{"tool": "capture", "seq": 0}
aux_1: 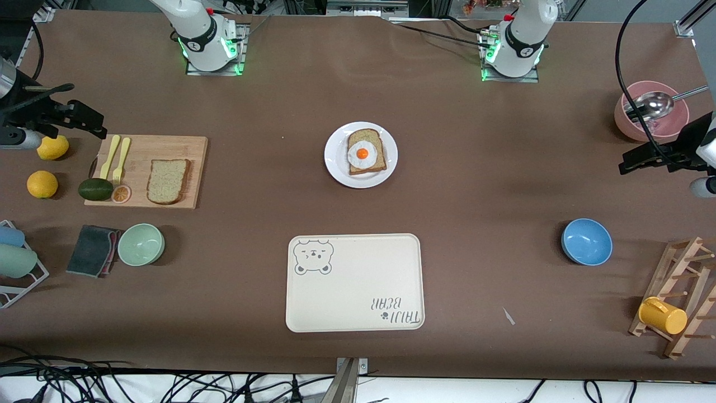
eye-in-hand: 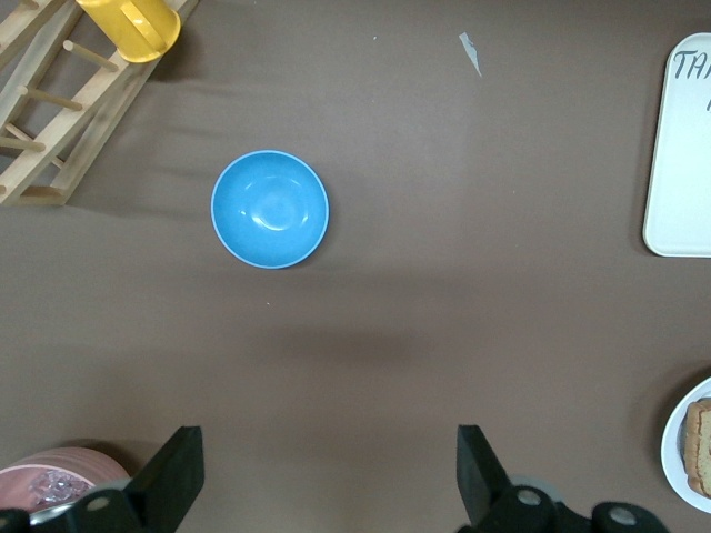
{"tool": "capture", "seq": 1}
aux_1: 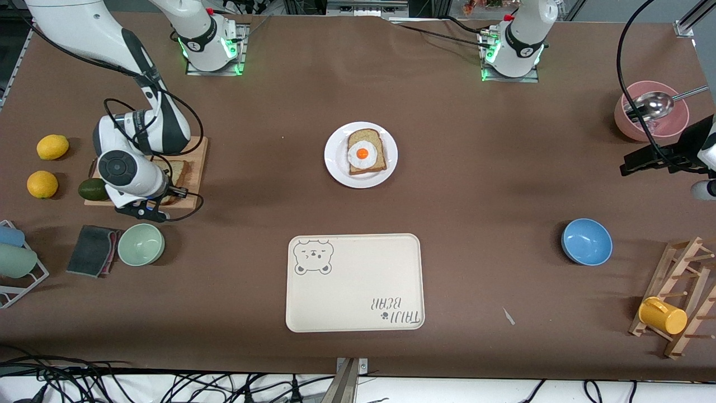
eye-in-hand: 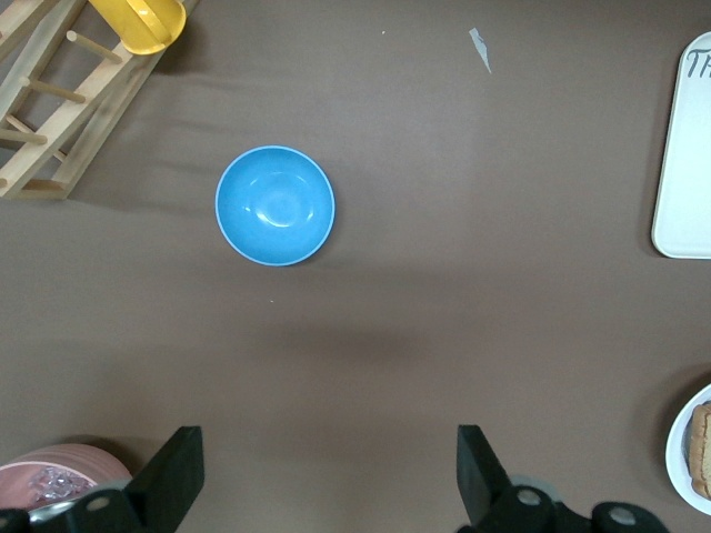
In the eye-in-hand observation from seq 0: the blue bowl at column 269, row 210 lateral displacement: left by 10 cm
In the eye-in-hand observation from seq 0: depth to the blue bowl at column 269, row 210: 53 cm
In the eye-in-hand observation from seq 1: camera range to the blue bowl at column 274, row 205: 52 cm
